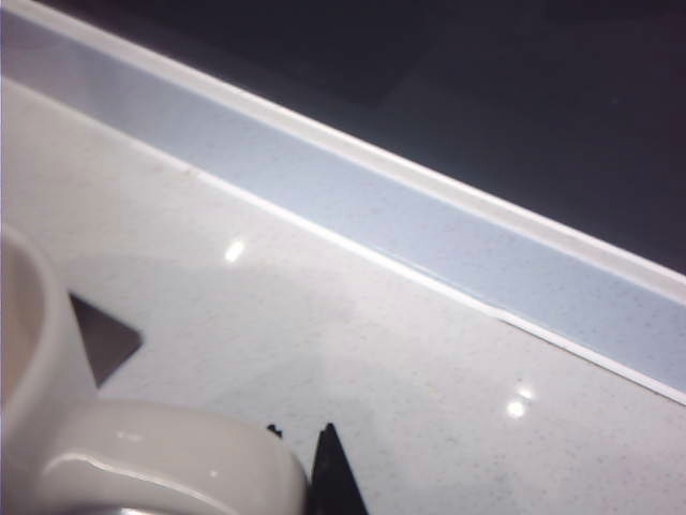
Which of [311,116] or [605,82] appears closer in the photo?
[605,82]

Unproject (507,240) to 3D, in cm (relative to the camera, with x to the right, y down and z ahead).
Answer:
(7.4, -0.7, 22.9)

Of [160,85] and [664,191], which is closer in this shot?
[664,191]

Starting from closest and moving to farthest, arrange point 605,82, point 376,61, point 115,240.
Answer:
point 605,82 → point 376,61 → point 115,240

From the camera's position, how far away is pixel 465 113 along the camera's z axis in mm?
223

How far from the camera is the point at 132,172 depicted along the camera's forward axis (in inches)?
11.39

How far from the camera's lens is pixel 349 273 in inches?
10.18

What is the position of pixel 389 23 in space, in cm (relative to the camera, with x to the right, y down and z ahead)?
(1.8, -10.2, 21.4)

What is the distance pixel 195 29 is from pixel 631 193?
0.748 ft

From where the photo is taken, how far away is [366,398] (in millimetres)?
209

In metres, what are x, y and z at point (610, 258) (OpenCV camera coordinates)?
(0.117, 0.001, 0.220)

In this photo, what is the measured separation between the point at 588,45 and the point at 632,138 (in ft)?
0.140

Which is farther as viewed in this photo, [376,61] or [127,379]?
[376,61]

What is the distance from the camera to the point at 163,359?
8.19 inches

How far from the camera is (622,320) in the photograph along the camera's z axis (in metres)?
0.225

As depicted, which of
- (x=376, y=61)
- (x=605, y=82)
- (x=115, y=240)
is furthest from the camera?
(x=115, y=240)

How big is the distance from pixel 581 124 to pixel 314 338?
14.8cm

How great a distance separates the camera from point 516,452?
20.2cm

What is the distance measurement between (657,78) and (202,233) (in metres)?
0.218

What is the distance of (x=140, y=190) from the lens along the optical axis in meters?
0.279

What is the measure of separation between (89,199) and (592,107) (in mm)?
253

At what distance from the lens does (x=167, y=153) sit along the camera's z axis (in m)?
0.298

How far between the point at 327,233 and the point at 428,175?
0.067 meters
